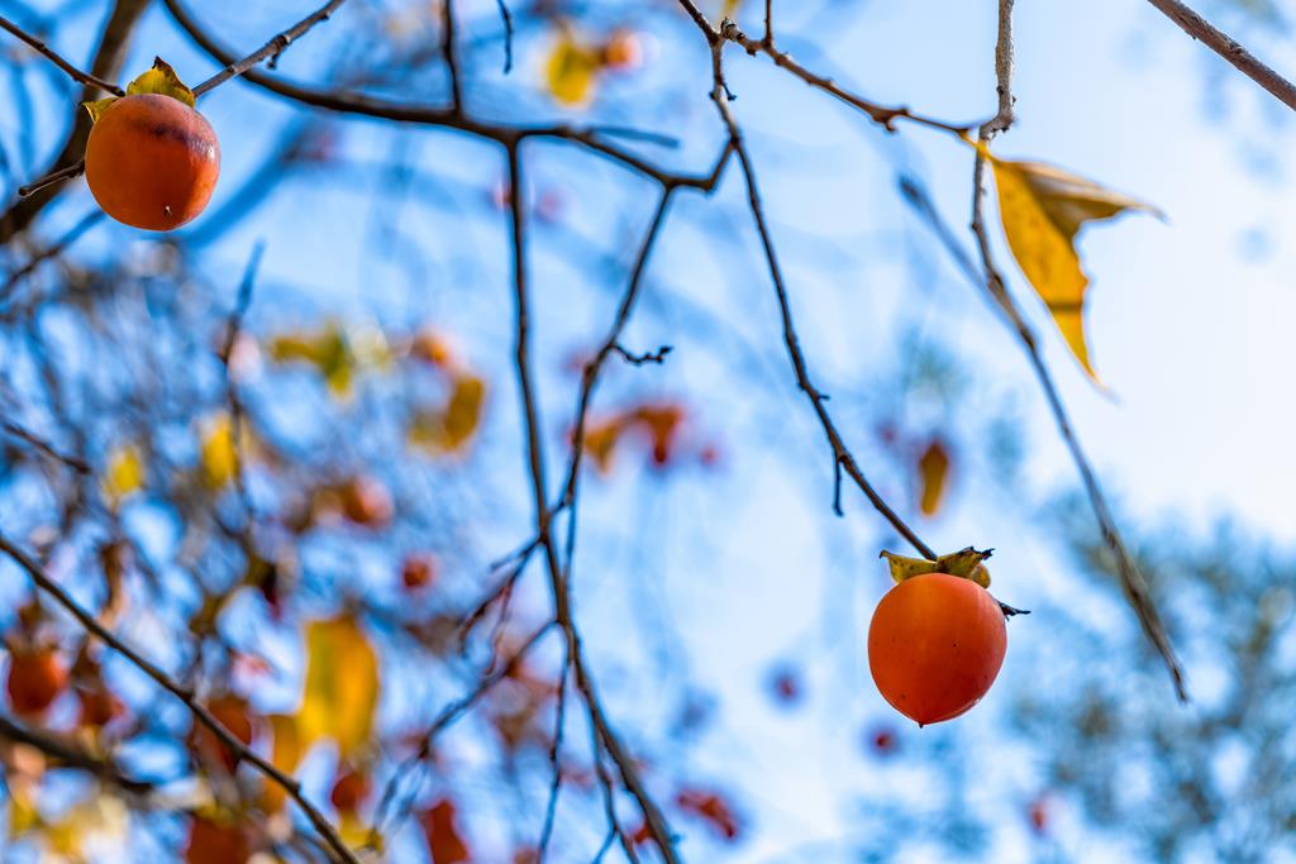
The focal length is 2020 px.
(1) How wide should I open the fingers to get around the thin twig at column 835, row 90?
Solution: 5mm
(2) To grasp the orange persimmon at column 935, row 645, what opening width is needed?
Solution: 61mm
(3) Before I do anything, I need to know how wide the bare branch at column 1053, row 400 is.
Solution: 7mm
